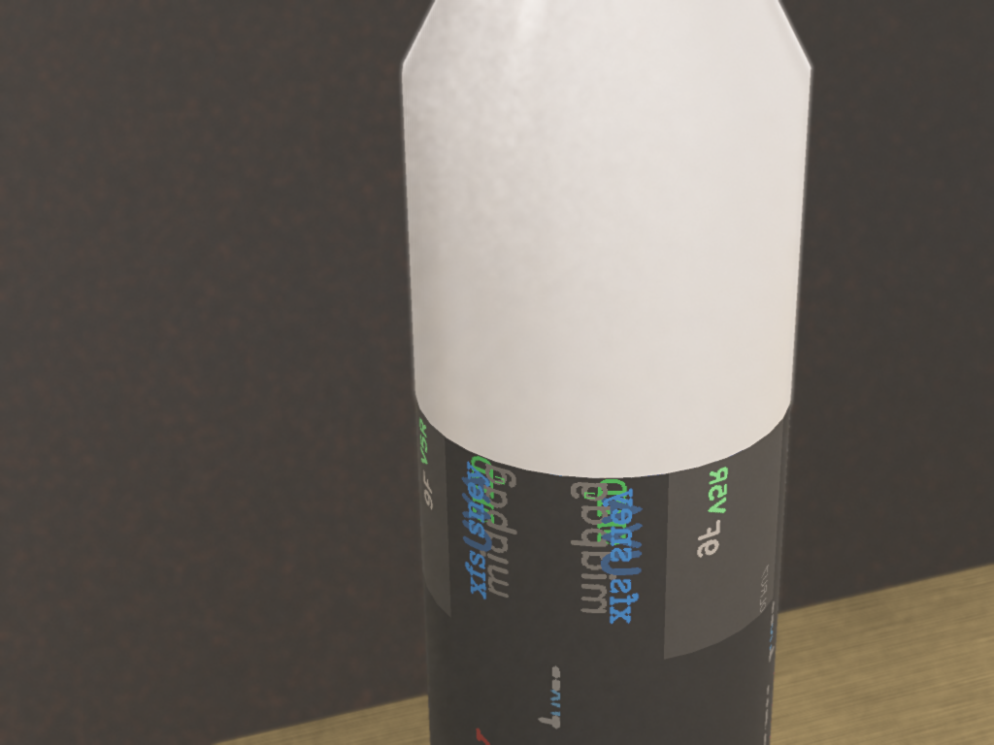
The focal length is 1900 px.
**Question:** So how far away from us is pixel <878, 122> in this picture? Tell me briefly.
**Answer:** Somewhere near 97.1cm.

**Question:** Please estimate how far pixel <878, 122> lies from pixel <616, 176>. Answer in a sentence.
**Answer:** It's about 62.6cm.

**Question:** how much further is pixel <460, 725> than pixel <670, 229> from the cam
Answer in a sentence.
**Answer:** I'd say 7.7cm.

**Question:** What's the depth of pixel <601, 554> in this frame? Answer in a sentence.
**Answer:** It's roughly 41.6cm from the lens.

